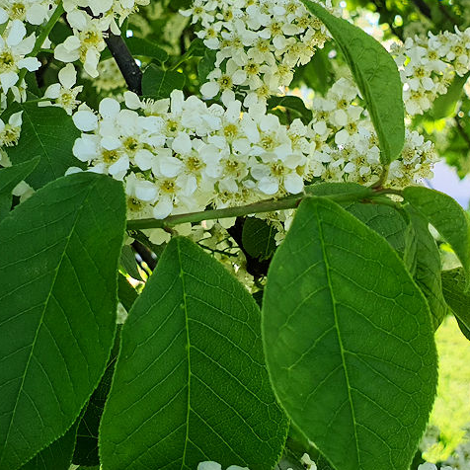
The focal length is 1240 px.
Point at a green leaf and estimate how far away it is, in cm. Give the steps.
Location: (371, 80)
Opposite edges: (316, 3), (401, 151)
Size in pixels = √((401 - 316)² + (151 - 3)²) = 171 px
Real size ≈ 4.9 cm
Distance = focal length × real size / size in pixels = 1240 × 4.9 / 171 = 35.5 cm
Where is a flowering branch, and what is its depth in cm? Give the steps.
Location: (252, 209)
Opposite edges: (127, 227), (396, 190)
Size in pixels = √((396 - 127)² + (227 - 190)²) = 272 px
Real size ≈ 7.8 cm
Distance = focal length × real size / size in pixels = 1240 × 7.8 / 272 = 35.6 cm
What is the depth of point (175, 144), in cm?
36.6
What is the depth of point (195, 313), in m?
0.343
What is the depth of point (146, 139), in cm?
36.6
